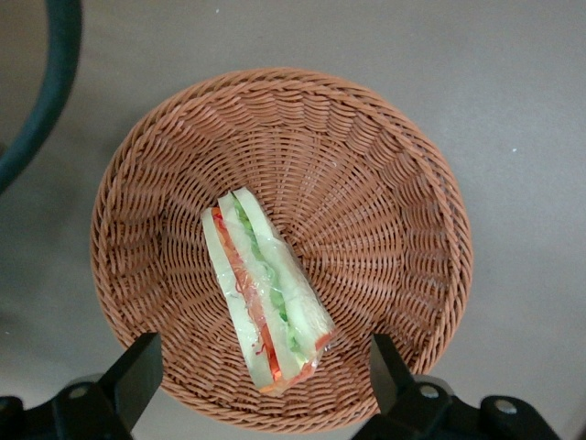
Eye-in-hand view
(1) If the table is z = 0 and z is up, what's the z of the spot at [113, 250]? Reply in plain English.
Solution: Its height is 4.6 cm.
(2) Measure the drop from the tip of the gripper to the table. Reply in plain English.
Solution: The tips are 16.3 cm up.
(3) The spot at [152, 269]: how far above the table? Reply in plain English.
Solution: Its height is 2.0 cm.
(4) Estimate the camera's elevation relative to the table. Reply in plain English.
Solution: The camera is at 30.9 cm.
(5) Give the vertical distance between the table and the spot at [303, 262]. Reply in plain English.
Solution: Its height is 1.7 cm.
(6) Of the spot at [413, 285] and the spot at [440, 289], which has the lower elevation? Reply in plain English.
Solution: It's the spot at [413, 285].
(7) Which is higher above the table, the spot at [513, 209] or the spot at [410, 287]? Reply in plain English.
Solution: It's the spot at [410, 287].
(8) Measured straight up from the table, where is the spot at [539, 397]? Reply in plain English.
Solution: It's 0.0 cm up.
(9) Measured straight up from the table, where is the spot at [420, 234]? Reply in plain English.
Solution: Its height is 2.9 cm.
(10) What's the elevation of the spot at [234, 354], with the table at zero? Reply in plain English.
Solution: It's 1.5 cm up.
